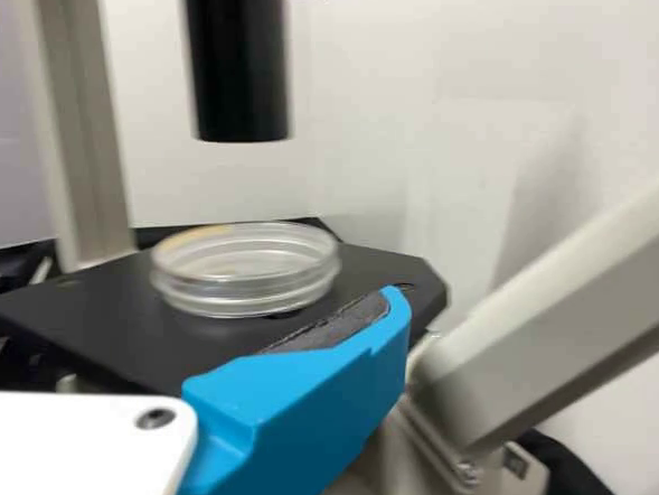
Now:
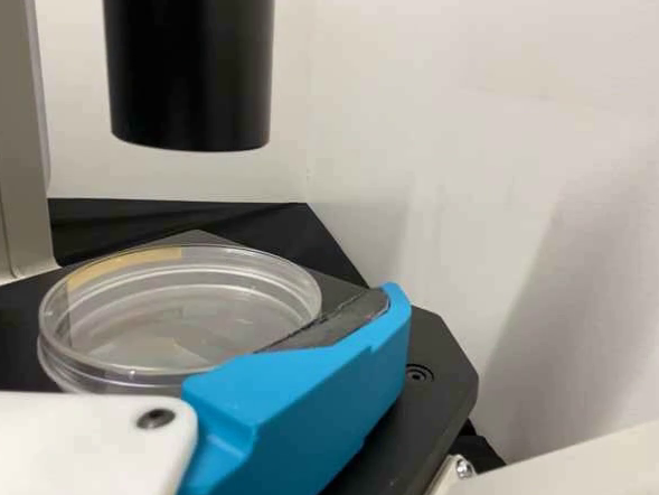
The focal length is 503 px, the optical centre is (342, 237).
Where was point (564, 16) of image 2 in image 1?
[510, 38]
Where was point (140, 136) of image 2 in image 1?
[213, 135]
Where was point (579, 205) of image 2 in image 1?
[531, 184]
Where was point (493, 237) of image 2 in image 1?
[473, 220]
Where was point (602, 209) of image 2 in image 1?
[547, 185]
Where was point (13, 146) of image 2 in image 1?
[104, 160]
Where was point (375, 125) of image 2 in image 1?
[374, 140]
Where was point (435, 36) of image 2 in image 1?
[418, 60]
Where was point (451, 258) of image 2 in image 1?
[442, 243]
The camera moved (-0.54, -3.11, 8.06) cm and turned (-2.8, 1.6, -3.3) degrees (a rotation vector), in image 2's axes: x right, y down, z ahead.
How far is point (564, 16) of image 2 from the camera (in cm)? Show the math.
Same point in image 1: (510, 38)
Lens distortion: small
With the camera's turn undone = (510, 38) rotated by (2.8, -1.6, 3.3) degrees = (510, 21)
Disparity in x = 510 - 564 = -54 px
Pixels from centre = 510 - 342 = 168 px
Depth = (focal length * move right - pixels from centre * move ahead) / disparity = (503 * (-0.54) - 168 * 8.06) / (-54) = (-271.62 - 1354.08) / (-54) = -1625.7 / (-54) = 30.1 cm
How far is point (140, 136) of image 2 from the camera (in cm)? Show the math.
Same point in image 1: (213, 135)
Lens distortion: small
With the camera's turn undone = (213, 135) rotated by (2.8, -1.6, 3.3) degrees = (203, 100)
Disparity in x = 203 - 140 = 63 px
Pixels from centre = 203 - 342 = -139 px
Depth = (focal length * move right - pixels from centre * move ahead) / disparity = (503 * (-0.54) - (-139) * 8.06) / 63 = (-271.62 - (-1120.34)) / 63 = 848.72 / 63 = 13.5 cm
